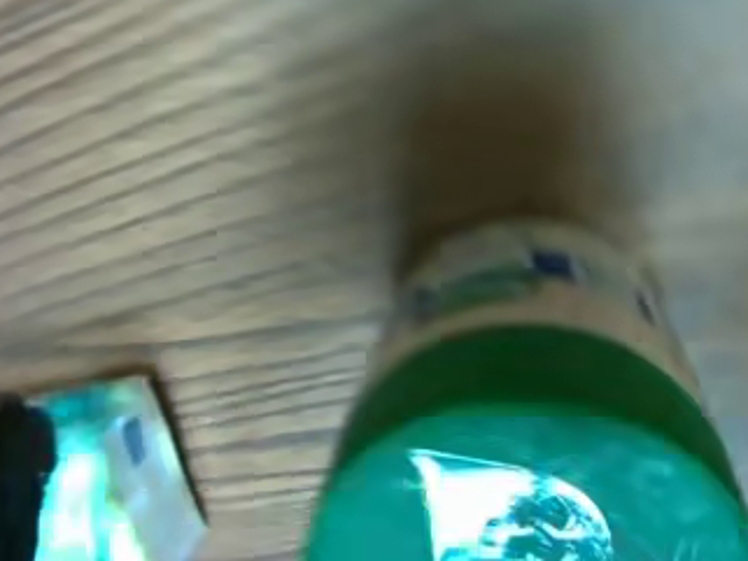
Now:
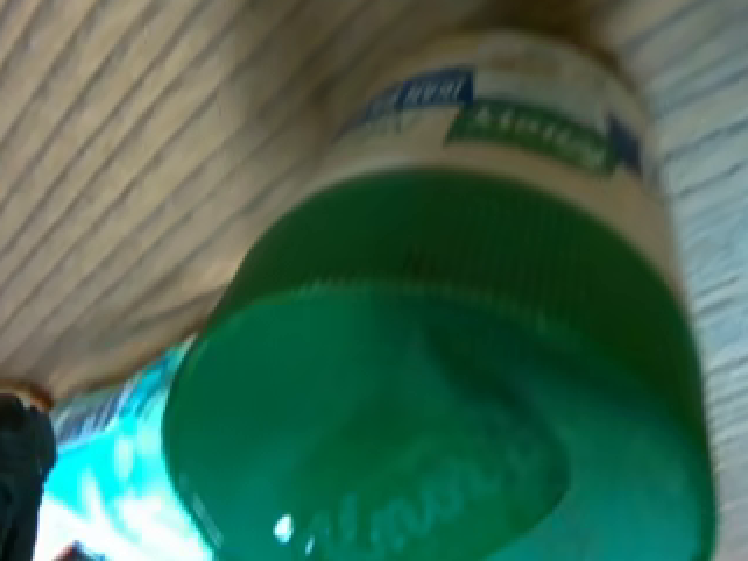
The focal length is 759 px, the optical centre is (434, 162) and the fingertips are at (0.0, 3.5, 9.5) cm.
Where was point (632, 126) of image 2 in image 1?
[648, 298]
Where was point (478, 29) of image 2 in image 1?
[529, 213]
